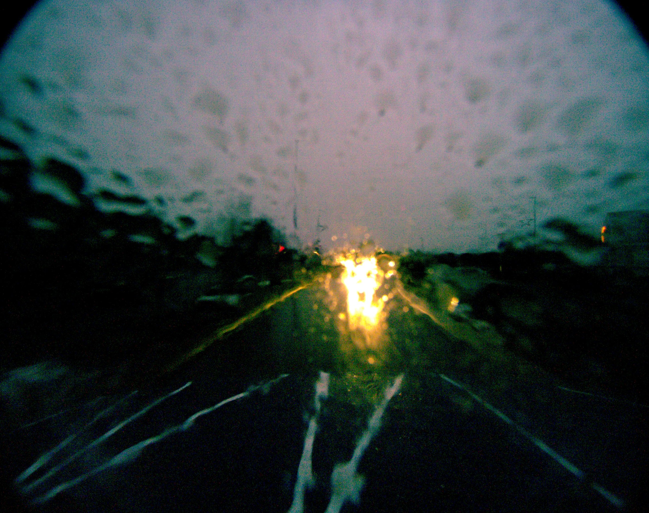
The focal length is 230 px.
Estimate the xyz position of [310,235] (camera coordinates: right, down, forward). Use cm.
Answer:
(-191, -300, 2858)

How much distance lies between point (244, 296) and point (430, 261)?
119 ft

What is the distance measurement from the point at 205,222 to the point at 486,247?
2314 centimetres

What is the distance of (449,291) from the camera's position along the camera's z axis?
988 cm

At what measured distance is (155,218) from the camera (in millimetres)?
36501

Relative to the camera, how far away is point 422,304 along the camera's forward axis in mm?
7401

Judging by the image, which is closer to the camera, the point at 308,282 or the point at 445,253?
the point at 308,282

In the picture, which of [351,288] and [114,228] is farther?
[114,228]

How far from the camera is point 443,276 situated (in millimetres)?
33811

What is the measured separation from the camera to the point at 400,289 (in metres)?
11.2

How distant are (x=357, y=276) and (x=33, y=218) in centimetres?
2276

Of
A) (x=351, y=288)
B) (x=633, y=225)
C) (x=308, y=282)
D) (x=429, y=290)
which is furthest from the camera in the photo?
(x=633, y=225)

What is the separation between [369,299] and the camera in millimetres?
8959

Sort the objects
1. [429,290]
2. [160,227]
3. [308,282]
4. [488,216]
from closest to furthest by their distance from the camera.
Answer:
[429,290] → [308,282] → [488,216] → [160,227]

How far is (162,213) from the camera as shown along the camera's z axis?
36.5 m

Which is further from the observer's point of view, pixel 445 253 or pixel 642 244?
pixel 445 253

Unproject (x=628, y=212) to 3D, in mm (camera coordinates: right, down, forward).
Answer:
(38777, -6016, 29173)

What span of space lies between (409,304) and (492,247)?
18273 mm

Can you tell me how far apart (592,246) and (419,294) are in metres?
8.80

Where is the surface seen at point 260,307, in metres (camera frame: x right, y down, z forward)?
(-2.04, 1.50, 7.09)

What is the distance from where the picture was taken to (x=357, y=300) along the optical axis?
341 inches

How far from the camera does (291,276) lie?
15.6 m

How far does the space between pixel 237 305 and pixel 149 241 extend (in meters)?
35.5
